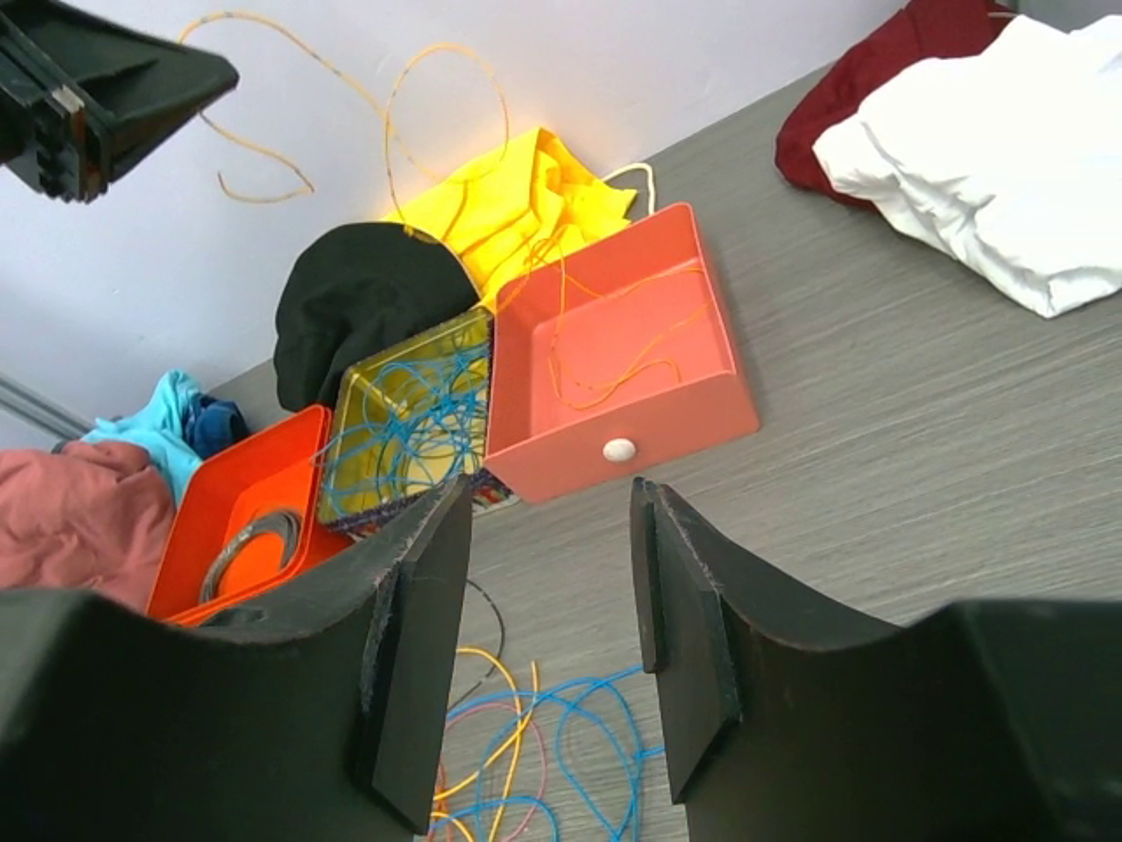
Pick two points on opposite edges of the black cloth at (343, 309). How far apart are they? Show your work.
True size ≈ 21.1 cm
Endpoints: (274, 359), (437, 242)
Size in the image = √((437 − 274)² + (359 − 242)²) = 201 px
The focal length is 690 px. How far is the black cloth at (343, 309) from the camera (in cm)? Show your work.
Depth = focal length × true size / size in the image = 690 × 21.1 / 201 = 72.4 cm
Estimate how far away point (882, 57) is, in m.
0.56
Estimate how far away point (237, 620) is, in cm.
7.0
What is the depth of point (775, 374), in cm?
48.1
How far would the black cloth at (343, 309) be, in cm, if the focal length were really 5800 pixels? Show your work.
Depth = focal length × true size / size in the image = 5800 × 21.1 / 201 = 608.9 cm
